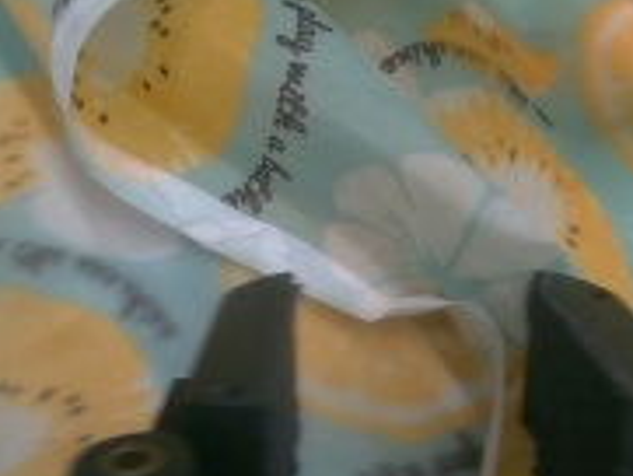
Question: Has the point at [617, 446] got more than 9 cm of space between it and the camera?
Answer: no

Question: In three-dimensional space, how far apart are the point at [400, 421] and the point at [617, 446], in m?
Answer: 0.028 m

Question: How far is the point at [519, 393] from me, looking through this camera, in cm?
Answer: 9.4 cm

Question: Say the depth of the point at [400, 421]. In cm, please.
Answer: 9.2 cm

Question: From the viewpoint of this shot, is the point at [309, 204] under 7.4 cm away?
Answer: no

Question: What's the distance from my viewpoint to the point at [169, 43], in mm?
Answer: 114 mm

